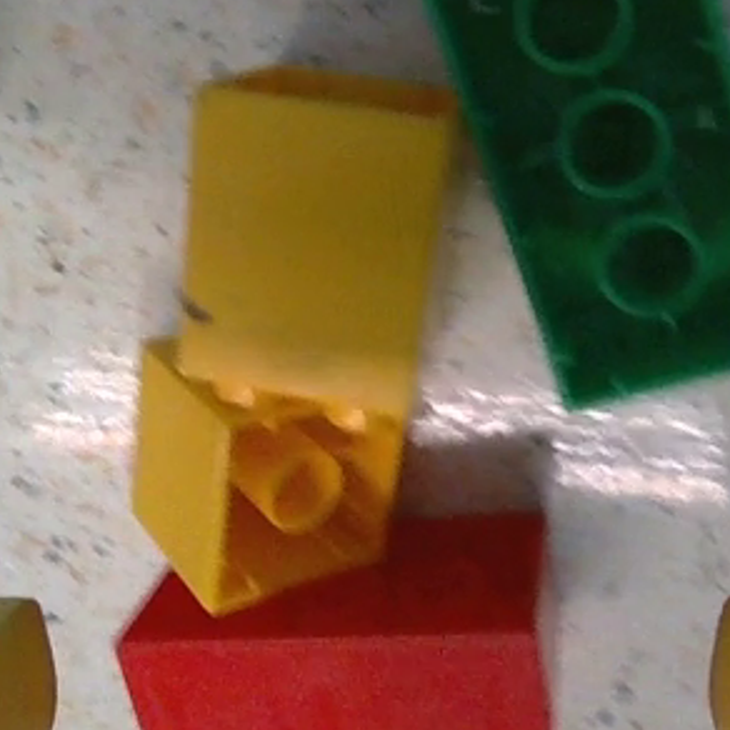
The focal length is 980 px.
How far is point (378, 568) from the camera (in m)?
0.15
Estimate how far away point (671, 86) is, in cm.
11.8
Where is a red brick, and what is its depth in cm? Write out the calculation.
Position in the image: (343, 656)
Edges: (120, 642), (538, 631)
Apparent size = sqrt((538 - 120)^2 + (642 - 631)^2) = 418 px
Actual size: about 6.2 cm
Depth = focal length * actual size / apparent size = 980 * 6.2 / 418 = 14.5 cm
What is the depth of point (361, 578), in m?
0.15
